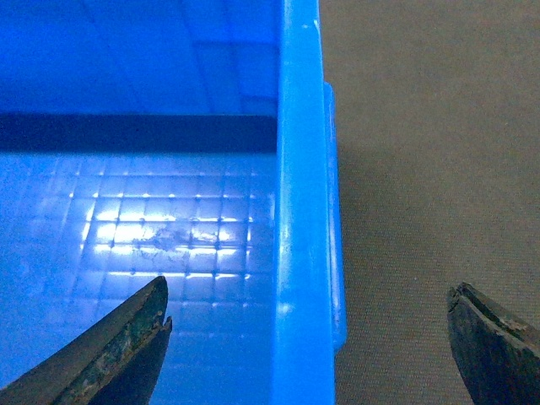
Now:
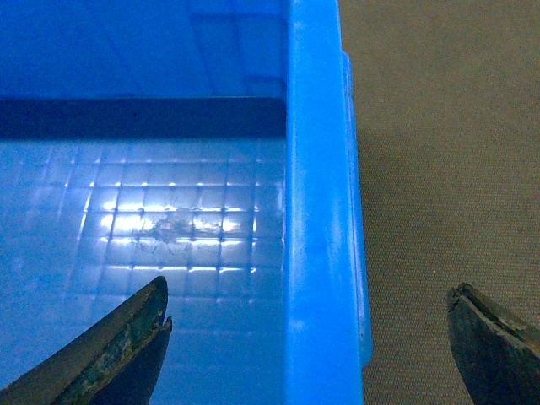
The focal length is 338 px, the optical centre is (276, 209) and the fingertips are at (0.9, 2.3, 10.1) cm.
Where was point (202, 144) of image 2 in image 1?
[201, 159]
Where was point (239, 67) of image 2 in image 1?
[236, 87]
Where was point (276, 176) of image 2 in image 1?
[269, 189]
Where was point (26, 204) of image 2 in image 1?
[32, 213]
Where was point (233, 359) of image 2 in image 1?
[227, 359]
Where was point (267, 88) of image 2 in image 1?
[262, 107]
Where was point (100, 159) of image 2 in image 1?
[104, 171]
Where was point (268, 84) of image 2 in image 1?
[263, 104]
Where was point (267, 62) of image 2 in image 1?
[262, 84]
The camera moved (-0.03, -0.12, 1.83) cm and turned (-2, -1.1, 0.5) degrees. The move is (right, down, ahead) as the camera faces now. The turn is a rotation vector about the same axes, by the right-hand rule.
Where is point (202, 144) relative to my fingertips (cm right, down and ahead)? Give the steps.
In image 1: (201, 159)
Lens distortion: small
Without the rotation = (201, 159) rotated by (2, 1.1, -0.5) degrees = (207, 148)
Parallax in x = 207 - 202 = 5 px, too small to triangulate
Depth by eye ~ 27.6 cm
Right of the camera = (x - centre x) * depth / focal length = (202 - 276) * 27.6 / 338 = -6.0 cm
Down from the camera = (y - centre y) * depth / focal length = (144 - 209) * 27.6 / 338 = -5.3 cm
Offset = (right, down, depth) - fingertips = (-6.0, -5.3, 27.6) - (0.9, 2.3, 10.1) = (-6.9, -7.6, 17.5) cm
Would the fingertips close on that exact spot? no
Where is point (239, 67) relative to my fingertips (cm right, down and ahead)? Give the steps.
In image 1: (236, 87)
Lens distortion: small
Without the rotation = (236, 87) rotated by (2, 1.1, -0.5) degrees = (241, 74)
Parallax in y = 74 - 67 = 7 px, too small to triangulate
Depth by eye ~ 25.5 cm
Right of the camera = (x - centre x) * depth / focal length = (239 - 276) * 25.5 / 338 = -2.8 cm
Down from the camera = (y - centre y) * depth / focal length = (67 - 209) * 25.5 / 338 = -10.7 cm
Offset = (right, down, depth) - fingertips = (-2.8, -10.7, 25.5) - (0.9, 2.3, 10.1) = (-3.7, -13.0, 15.4) cm
Would the fingertips close on that exact spot? no
